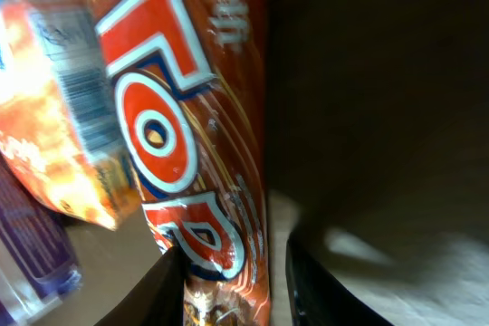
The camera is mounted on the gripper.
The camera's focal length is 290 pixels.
To line the gripper up with the package located at [183, 45], it should move 0.010 m to the left and 0.067 m up.
From the fingertips, the distance to the barcode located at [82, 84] comes to 0.074 m.
The gap between the jaw tips and the packet located at [10, 273] is about 0.084 m.
